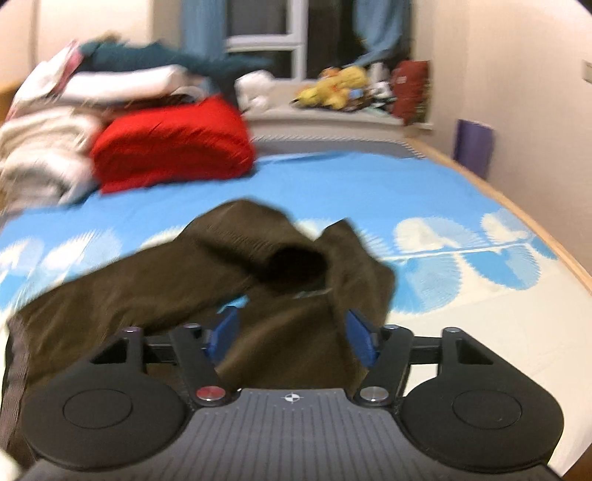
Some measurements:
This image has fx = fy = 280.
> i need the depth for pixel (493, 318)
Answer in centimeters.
around 42.4 centimeters
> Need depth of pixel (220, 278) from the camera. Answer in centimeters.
around 49.2 centimeters
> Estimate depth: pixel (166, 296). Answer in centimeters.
around 44.8 centimeters
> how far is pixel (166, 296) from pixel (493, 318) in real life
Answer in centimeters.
around 61.1 centimeters
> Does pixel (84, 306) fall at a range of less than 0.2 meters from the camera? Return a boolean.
false
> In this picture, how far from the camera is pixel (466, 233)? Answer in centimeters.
around 65.6 centimeters
